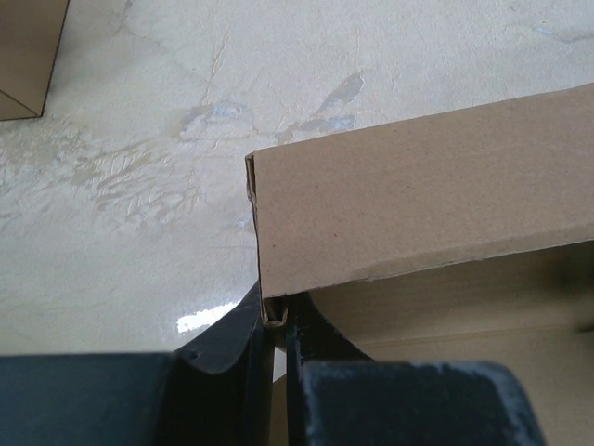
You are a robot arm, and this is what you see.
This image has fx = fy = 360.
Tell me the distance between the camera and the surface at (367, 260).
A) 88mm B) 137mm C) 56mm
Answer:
A)
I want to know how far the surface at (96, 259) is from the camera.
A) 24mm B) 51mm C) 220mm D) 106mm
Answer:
C)
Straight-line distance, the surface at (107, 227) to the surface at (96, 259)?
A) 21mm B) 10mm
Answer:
A)
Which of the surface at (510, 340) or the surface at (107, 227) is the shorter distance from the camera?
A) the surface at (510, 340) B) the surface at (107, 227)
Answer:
A)
